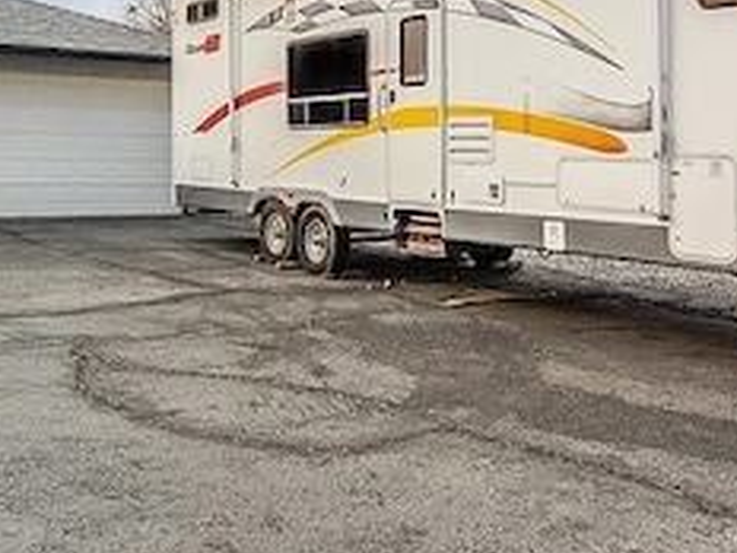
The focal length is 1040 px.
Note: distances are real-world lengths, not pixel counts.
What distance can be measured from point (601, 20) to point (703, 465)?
122 inches

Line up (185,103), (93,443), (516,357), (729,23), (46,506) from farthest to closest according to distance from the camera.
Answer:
(185,103)
(516,357)
(729,23)
(93,443)
(46,506)

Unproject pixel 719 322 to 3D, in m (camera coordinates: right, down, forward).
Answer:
(2.75, 0.34, 8.31)

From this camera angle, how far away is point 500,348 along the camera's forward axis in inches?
283

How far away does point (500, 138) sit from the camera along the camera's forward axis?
7581 mm

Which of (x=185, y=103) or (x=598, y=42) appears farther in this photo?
(x=185, y=103)

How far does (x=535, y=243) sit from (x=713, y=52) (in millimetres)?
1938

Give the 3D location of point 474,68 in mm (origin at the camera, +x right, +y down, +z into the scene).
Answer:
(799, -1582, 7759)

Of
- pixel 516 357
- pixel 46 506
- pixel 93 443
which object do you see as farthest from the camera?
pixel 516 357

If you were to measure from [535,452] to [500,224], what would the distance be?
119 inches

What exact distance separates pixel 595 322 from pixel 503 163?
1530 mm

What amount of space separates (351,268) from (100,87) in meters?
8.92

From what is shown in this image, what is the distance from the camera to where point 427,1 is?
8133mm

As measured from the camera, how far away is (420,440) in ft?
16.6

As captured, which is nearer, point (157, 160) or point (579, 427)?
point (579, 427)

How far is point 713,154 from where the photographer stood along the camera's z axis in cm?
600

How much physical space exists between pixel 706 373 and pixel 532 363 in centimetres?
106

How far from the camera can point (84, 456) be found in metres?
4.65

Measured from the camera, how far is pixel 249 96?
34.5 feet

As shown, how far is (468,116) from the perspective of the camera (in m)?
7.88

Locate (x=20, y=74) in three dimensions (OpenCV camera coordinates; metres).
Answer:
(-5.81, -3.38, 16.88)

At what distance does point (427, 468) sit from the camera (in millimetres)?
4631
